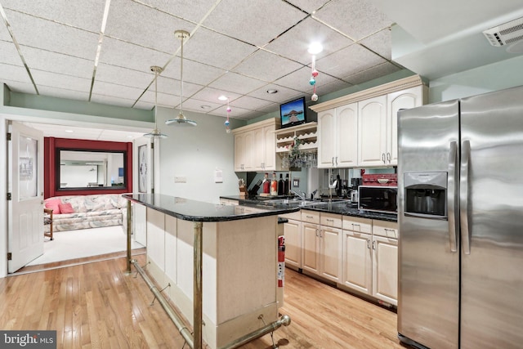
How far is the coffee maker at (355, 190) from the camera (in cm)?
346.8
